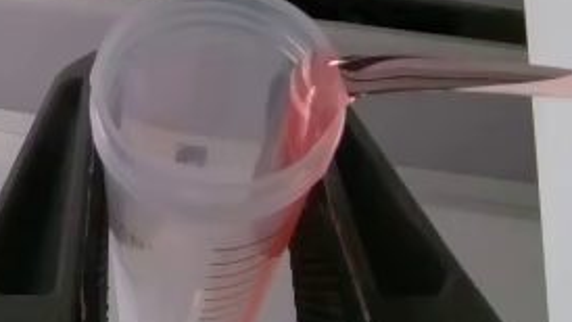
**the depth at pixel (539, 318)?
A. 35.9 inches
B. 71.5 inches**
A

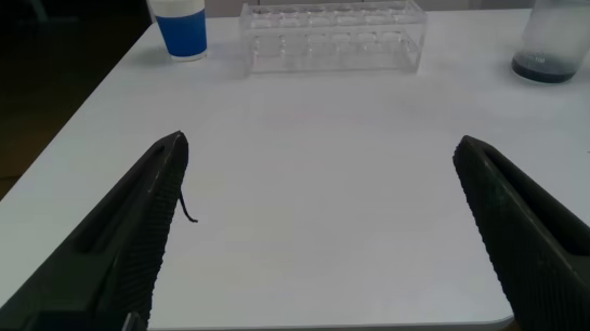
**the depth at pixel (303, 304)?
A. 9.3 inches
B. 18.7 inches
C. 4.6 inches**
A

